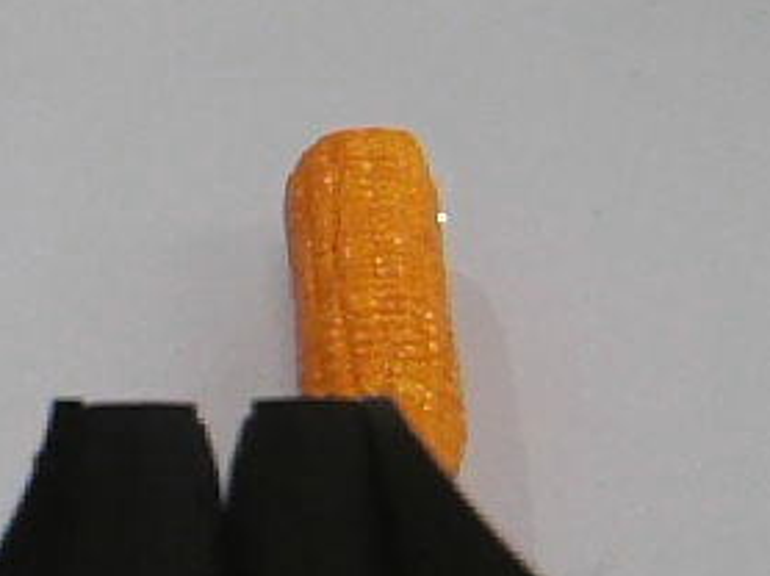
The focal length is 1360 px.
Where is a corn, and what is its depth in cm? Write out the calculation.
Pixel: (364, 206)
Endpoints: (297, 314), (448, 295)
Size in the image = sqrt((448 - 297)**2 + (314 - 295)**2) = 152 px
Real size ~ 3.7 cm
Distance from the camera = focal length * real size / size in the image = 1360 * 3.7 / 152 = 33.1 cm
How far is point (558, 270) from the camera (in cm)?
38.9
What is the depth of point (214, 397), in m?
0.36
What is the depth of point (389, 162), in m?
0.37
